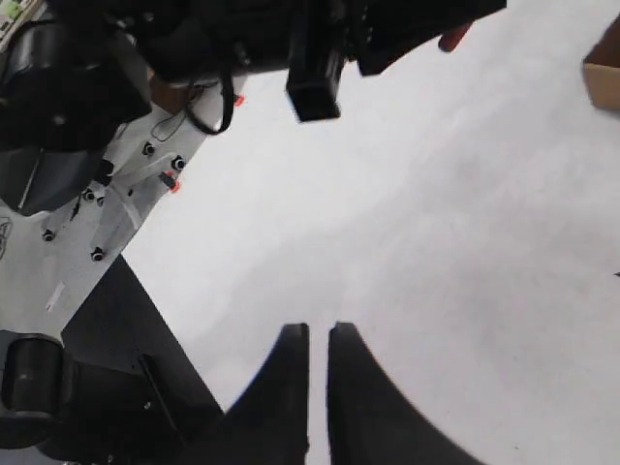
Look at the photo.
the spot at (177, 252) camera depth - 677mm.
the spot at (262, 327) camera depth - 517mm.
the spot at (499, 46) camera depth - 488mm.
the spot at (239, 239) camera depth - 605mm.
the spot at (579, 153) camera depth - 392mm.
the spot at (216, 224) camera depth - 650mm.
